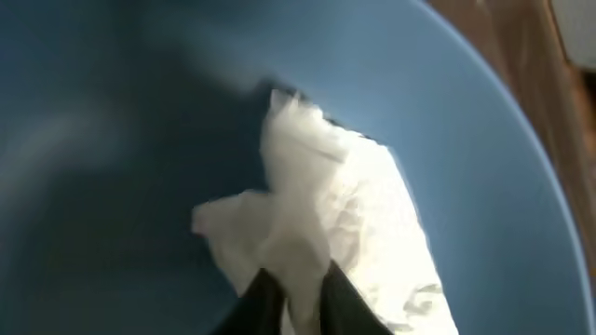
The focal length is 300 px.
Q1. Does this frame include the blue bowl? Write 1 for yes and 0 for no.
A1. 1

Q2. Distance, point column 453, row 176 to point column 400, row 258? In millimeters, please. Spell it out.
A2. thirty-three millimetres

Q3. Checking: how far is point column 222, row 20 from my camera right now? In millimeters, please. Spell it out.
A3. eighty-nine millimetres

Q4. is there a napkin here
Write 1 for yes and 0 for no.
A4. 1

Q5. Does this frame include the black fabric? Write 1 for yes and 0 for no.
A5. 0

